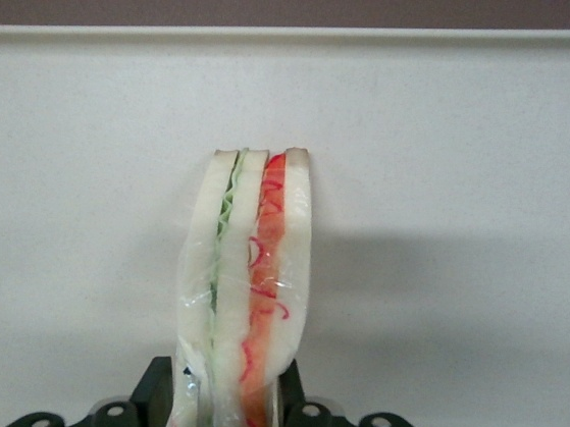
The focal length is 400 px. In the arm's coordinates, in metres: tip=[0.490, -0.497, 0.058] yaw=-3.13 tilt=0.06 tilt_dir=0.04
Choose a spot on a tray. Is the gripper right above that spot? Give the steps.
Tray: pixel (72, 140)
Where the gripper would land: (226, 376)
Offset right in the image ≈ -0.083 m
Offset up in the image ≈ 0.102 m
Image right, in the arm's axes = (cos(yaw), sin(yaw)) = (cos(-3.13), sin(-3.13)) = (-1.000, -0.012)
Image up, in the arm's axes = (-sin(yaw), cos(yaw)) = (0.012, -1.000)
Move = offset right × image right + offset up × image up = -0.083 × (-1.000, -0.012) + 0.102 × (0.012, -1.000) = (0.084, -0.101) m
Goal = tip + move = (0.490, -0.497) + (0.084, -0.101) = (0.574, -0.598) m
Distance to move = √(0.084² + (-0.101)²) = 0.131 m
Lined up (within 0.02 m)? 0.131 ≥ 0.02, so no
